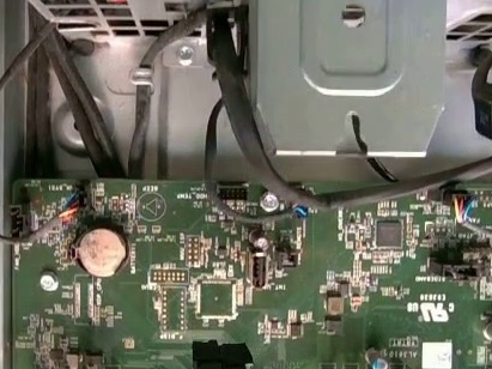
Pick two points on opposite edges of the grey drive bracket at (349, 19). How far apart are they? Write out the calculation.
Physical size ≈ 4.9 cm
Endpoints: (250, 19), (444, 19)
Apparent size = 444 − 250 = 194 px
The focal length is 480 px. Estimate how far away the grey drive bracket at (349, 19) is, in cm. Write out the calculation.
Distance = focal length × physical size / apparent size = 480 × 4.9 / 194 = 12.1 cm
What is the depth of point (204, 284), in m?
0.20
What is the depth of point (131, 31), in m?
0.20
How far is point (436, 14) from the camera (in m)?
0.12
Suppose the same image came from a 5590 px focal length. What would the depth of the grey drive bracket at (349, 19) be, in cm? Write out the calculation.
Distance = focal length × physical size / apparent size = 5590 × 4.9 / 194 = 141.2 cm
